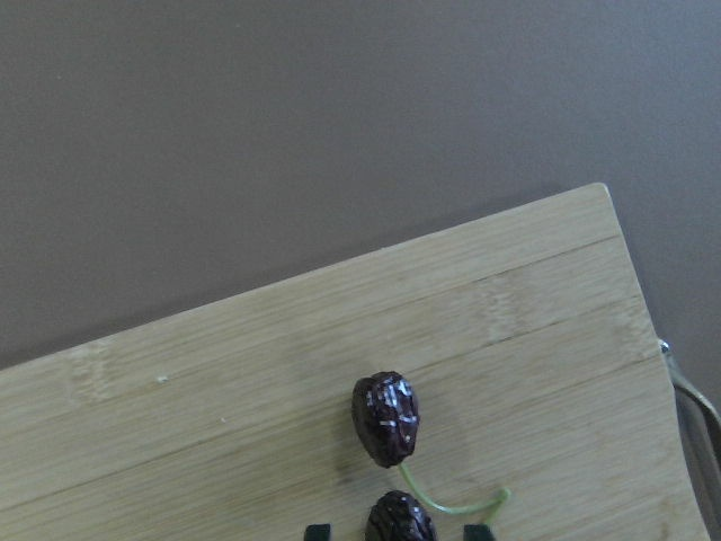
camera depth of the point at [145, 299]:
185 millimetres
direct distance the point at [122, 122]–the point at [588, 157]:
176 millimetres
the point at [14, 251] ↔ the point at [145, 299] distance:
48 millimetres
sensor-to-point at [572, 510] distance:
182 millimetres
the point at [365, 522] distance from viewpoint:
175 millimetres
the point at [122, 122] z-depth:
188 millimetres
